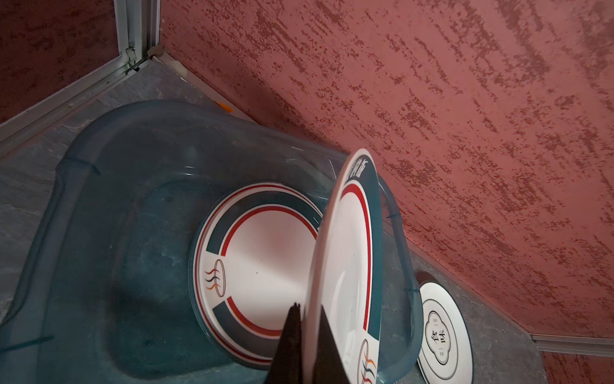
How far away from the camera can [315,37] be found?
26.1 centimetres

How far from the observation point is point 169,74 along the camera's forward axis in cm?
30.3

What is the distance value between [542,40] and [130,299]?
43.8 cm

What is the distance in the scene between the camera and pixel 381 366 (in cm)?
22.8

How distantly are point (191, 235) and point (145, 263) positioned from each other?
0.047 meters

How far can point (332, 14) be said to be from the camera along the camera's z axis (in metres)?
0.240

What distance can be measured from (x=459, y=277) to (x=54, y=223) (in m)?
0.682

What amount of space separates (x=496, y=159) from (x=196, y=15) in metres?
0.439

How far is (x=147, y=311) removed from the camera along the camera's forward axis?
0.656 ft

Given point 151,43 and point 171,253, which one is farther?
point 151,43

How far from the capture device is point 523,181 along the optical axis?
313mm

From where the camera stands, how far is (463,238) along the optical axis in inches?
17.52

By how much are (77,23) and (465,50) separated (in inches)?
16.53

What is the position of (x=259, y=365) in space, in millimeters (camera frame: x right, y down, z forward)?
(-45, 155, 210)

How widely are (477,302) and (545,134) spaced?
447 millimetres

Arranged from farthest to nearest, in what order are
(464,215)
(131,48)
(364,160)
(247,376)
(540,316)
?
(540,316)
(464,215)
(131,48)
(247,376)
(364,160)

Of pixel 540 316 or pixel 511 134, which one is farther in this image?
pixel 540 316

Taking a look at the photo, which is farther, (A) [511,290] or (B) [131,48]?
(A) [511,290]

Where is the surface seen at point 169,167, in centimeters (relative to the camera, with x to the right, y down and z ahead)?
(-16.1, -2.7, 25.7)

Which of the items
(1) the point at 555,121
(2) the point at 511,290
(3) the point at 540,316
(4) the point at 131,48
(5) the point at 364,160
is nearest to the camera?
(5) the point at 364,160

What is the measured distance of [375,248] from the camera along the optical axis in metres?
0.217

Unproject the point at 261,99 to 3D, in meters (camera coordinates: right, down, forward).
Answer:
(-0.072, -0.137, 0.347)

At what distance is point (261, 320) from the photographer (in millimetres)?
236
